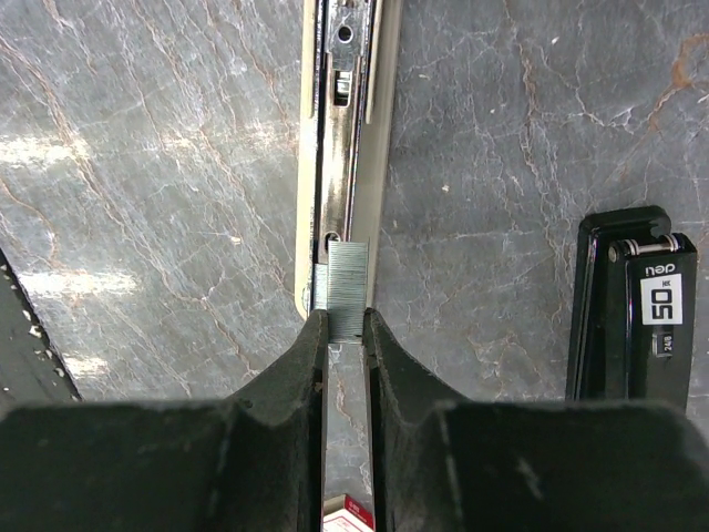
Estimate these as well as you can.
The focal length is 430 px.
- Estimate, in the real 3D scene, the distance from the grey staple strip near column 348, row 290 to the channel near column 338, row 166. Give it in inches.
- Close to 1.6 inches.
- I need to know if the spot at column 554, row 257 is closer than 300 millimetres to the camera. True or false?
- true
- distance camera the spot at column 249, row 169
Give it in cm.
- Its depth is about 18.1 centimetres.
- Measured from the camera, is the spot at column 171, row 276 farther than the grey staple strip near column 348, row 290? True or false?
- true
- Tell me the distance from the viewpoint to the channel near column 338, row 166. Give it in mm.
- It's 146 millimetres away.
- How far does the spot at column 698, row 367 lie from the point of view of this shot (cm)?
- About 21.3 centimetres from the camera.
